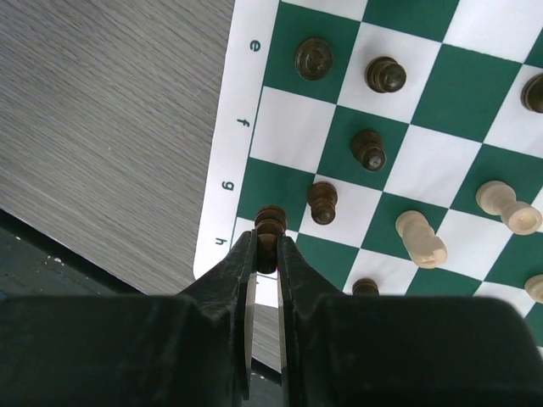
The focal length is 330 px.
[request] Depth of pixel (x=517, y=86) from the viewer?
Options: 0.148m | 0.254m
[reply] 0.148m
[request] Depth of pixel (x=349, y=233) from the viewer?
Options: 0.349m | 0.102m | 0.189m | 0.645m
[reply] 0.189m
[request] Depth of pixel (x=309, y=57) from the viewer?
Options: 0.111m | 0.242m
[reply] 0.111m
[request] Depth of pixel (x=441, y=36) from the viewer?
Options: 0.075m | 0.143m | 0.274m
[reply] 0.143m
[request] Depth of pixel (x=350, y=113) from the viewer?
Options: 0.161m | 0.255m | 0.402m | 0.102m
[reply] 0.161m
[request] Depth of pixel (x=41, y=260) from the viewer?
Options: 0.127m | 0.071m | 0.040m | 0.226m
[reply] 0.226m
